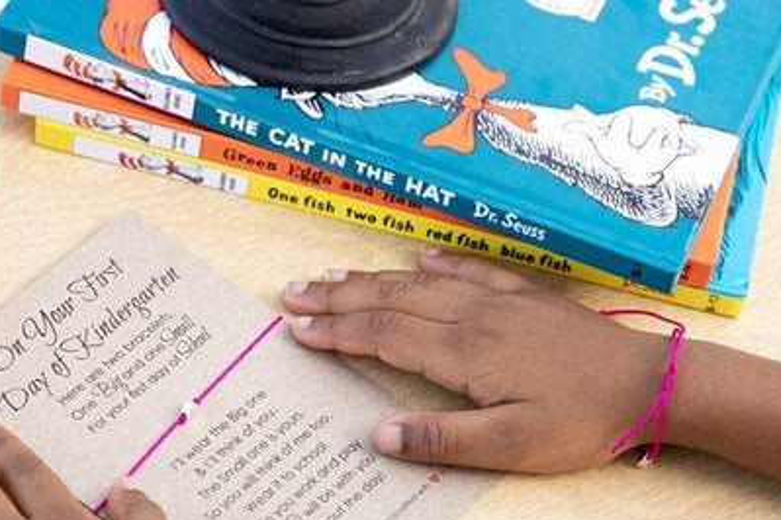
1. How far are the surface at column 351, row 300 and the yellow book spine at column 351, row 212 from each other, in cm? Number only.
3.8
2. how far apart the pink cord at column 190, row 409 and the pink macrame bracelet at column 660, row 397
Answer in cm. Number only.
14.1
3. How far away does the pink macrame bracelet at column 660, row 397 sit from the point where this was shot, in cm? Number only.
80.1
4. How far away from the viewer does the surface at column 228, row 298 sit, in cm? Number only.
82.3
